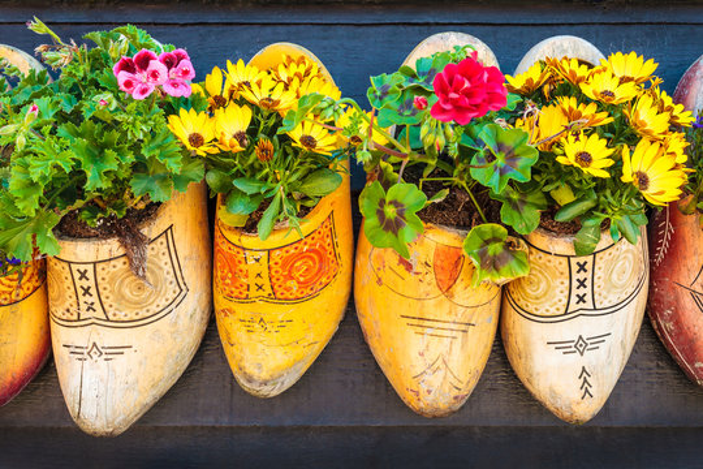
Longest side of the wooden clog located at [574, 302] — how long?
A) 311 mm
B) 83 mm
C) 160 mm
Answer: A
Determine whether the wooden clog located at [574, 302] is narrower than 200 mm.
A) Yes
B) No
Answer: A
How far into the scene is the wooden clog located at [574, 302], counting from the camera?
A) 3606 mm
B) 751 mm
C) 1646 mm
Answer: B
Could you work out the distance between the pink flower cluster located at [155, 73] and the wooden clog located at [574, 302]?
A) 220 mm
B) 367 mm
Answer: B
How long is it, the pink flower cluster located at [155, 73]?
A) 93 mm
B) 158 mm
C) 55 mm
D) 32 mm
Answer: C
